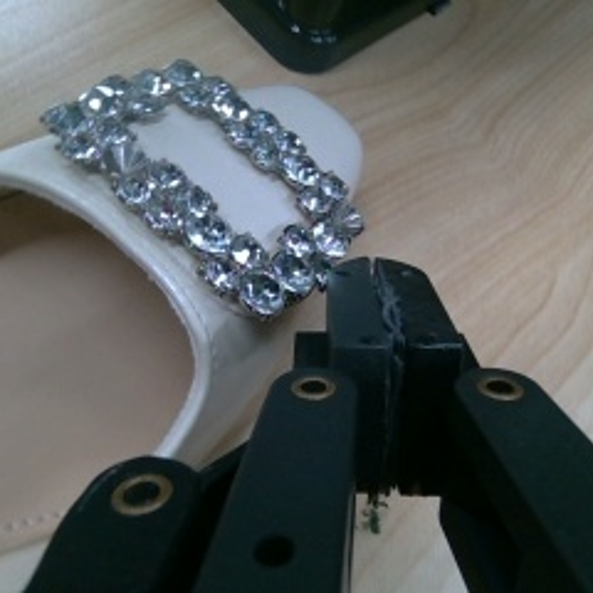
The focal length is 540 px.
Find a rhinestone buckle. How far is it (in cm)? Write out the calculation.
Pixel: (265, 277)
Edge pixels: (107, 80), (327, 278)
Size in the image = √((327 - 107)² + (278 - 80)²) = 296 px
Real size ≈ 5.8 cm
Depth = focal length × real size / size in the image = 540 × 5.8 / 296 = 10.6 cm
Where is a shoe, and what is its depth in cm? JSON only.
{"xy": [3, 357], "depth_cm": 11.7}
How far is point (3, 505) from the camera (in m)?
0.108
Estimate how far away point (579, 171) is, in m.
0.184
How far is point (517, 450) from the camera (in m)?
0.062
